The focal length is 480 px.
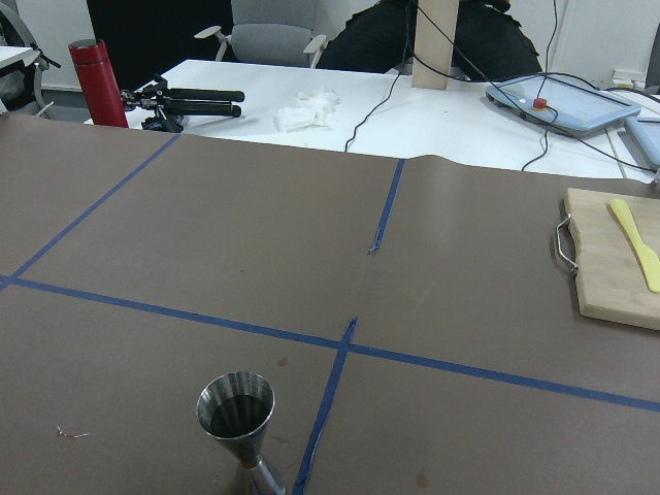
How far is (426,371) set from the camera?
0.45m

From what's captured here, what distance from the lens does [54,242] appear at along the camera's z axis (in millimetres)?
613

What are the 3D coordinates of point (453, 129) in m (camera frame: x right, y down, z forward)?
(0.280, -0.276, 1.096)

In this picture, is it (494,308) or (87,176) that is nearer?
(494,308)

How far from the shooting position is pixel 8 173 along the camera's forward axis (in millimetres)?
751

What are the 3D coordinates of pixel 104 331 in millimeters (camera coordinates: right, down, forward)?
(-233, 84, 495)

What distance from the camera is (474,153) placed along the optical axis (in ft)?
3.30

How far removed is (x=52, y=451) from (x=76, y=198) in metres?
0.41

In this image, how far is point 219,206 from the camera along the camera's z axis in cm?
67.1

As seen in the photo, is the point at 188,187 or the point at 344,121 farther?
the point at 344,121

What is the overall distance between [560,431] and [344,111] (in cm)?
93.4

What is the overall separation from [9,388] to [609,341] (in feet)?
1.89

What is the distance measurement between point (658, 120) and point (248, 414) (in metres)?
1.12

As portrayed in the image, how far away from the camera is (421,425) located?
406 mm

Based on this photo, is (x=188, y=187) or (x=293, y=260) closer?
(x=293, y=260)

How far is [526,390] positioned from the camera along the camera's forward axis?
43.1 cm

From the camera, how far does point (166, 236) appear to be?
619 millimetres

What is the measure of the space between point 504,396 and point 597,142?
0.82 meters

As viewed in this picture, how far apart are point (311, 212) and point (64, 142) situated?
0.49 metres

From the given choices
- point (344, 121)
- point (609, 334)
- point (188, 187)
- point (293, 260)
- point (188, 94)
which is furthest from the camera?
point (344, 121)

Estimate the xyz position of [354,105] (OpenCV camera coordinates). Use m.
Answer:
(0.060, -0.365, 1.211)

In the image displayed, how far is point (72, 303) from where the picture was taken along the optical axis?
526 millimetres

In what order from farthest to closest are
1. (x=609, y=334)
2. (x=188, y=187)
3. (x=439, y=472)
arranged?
(x=188, y=187) → (x=609, y=334) → (x=439, y=472)
